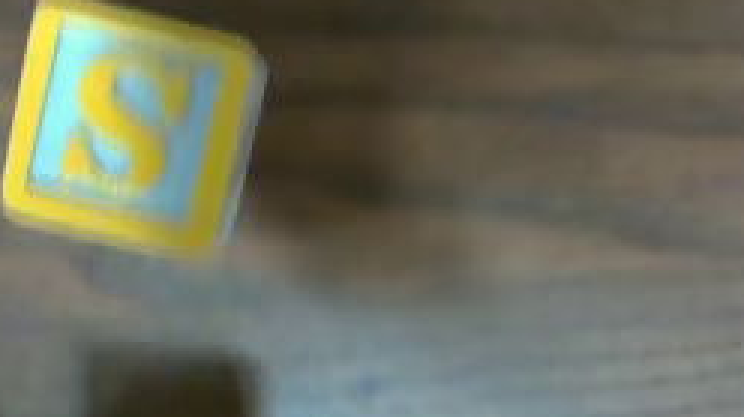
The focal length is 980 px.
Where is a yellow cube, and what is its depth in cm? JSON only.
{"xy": [139, 94], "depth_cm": 13.2}
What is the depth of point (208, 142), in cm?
13.3
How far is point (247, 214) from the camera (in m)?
0.165
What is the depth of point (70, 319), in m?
0.166
